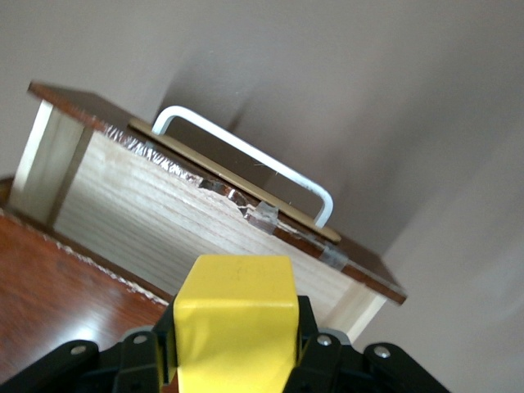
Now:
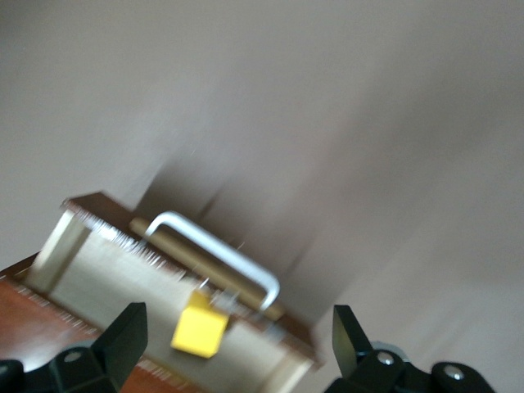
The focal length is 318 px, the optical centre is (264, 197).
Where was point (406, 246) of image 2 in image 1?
[491, 160]
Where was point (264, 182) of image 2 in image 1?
[304, 86]
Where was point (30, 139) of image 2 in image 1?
[18, 54]
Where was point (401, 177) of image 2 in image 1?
[488, 65]
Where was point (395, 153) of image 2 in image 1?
[481, 30]
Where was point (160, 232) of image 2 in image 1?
[172, 130]
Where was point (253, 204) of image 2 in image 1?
[290, 116]
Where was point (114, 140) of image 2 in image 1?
[115, 46]
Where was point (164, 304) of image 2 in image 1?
[186, 235]
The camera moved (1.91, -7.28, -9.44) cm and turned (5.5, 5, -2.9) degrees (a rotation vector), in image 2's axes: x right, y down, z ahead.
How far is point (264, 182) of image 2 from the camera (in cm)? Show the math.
Same point in image 1: (304, 86)
Lens distortion: small
With the camera's turn undone = (304, 86) rotated by (-5.5, -5, 2.9) degrees = (280, 121)
Shift in y = 121 - 182 = -61 px
Pixels from centre = 121 - 197 = -76 px
Depth = (focal length * move down - pixels from centre * move ahead) / shift = (318 * (-7.28) - (-76) * (-9.44)) / (-61) = (-2315.04 - 717.44) / (-61) = -3032.48 / (-61) = 49.7 cm
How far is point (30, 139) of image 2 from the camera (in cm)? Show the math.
Same point in image 1: (18, 54)
Lens distortion: small
With the camera's turn undone = (18, 54) rotated by (-5.5, -5, 2.9) degrees = (-11, 67)
Shift in y = 67 - 139 = -72 px
Pixels from centre = 67 - 197 = -130 px
Depth = (focal length * move down - pixels from centre * move ahead) / shift = (318 * (-7.28) - (-130) * (-9.44)) / (-72) = (-2315.04 - 1227.2) / (-72) = -3542.24 / (-72) = 49.2 cm
